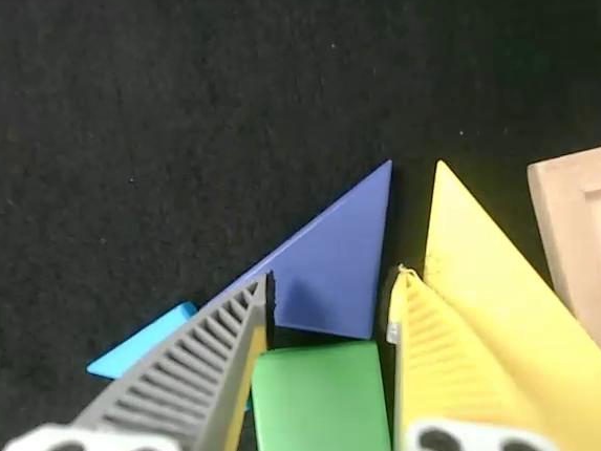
[request] At what distance from the camera does the surface at 222,435 appear, in m? No need to be exact. Use a full sentence.
[reply] The distance between the camera and the surface at 222,435 comes out to 0.09 meters.
[request] Say how far the surface at 435,436 is from the blue triangle near 334,271. Report lengths in m. No need to be exact. Use a full sentence.
[reply] distance from the surface at 435,436 to the blue triangle near 334,271 is roughly 0.05 meters
[request] Which of these two is further from the camera: the surface at 230,31, the surface at 452,447? Use a full sentence.
[reply] Of the two, the surface at 230,31 and the surface at 452,447, the farther is the surface at 230,31.
[request] How far is the blue triangle near 334,271 from where the picture was taken, in m? No need to be exact. Use a full sentence.
[reply] Measured from the camera, the blue triangle near 334,271 is 0.12 meters away.
